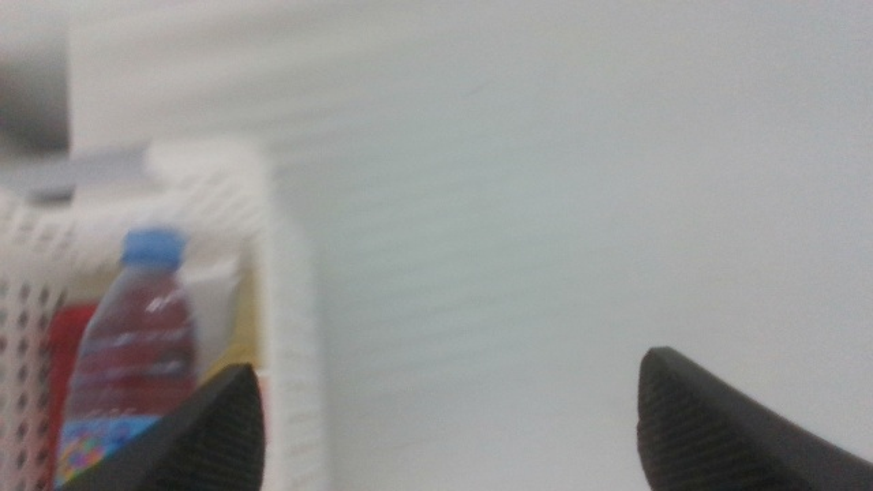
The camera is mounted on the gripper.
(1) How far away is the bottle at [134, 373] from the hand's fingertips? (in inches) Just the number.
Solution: 10.2
